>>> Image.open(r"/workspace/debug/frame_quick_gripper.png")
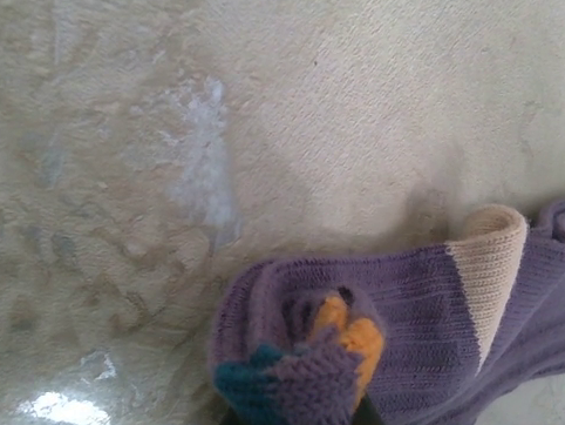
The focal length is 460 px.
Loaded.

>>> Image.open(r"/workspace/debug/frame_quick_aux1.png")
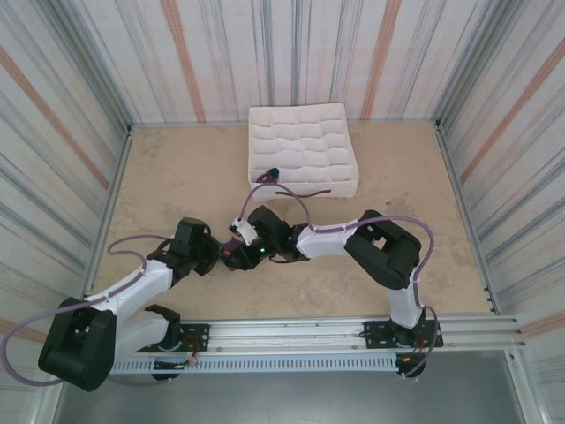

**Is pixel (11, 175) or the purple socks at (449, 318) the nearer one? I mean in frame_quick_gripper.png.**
Pixel (11, 175).

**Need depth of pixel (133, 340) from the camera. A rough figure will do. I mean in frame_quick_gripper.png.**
Approximately 10 centimetres.

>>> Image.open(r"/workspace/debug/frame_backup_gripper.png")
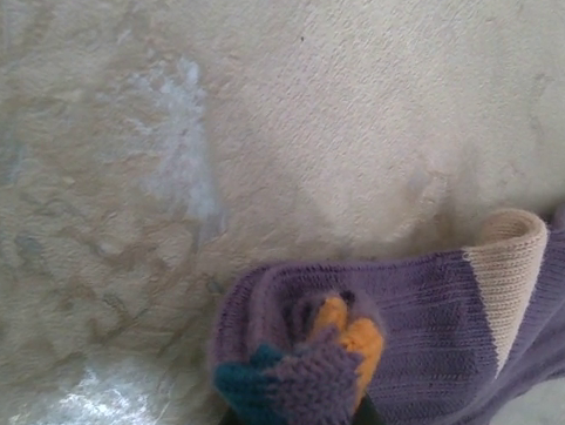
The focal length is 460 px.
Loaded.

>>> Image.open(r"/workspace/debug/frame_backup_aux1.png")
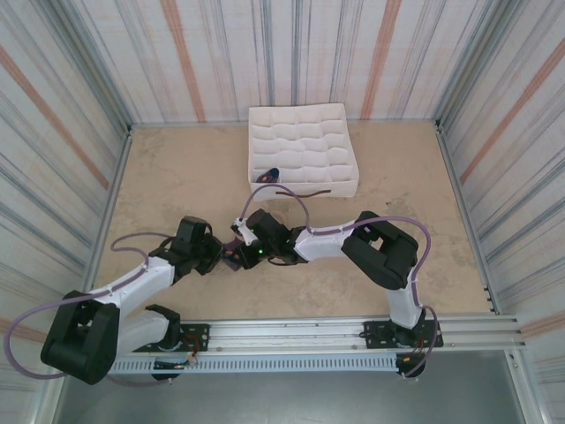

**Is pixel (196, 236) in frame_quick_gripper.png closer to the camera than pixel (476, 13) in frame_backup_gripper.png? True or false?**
True.

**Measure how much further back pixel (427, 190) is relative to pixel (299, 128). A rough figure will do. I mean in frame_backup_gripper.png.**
Approximately 3 centimetres.

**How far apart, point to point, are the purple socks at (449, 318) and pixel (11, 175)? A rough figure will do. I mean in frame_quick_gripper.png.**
Approximately 11 centimetres.

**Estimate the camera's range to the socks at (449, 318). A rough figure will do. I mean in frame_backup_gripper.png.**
Approximately 12 centimetres.

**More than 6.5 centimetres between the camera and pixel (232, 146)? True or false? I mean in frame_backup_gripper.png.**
True.

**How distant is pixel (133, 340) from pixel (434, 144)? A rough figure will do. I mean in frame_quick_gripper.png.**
Approximately 10 centimetres.

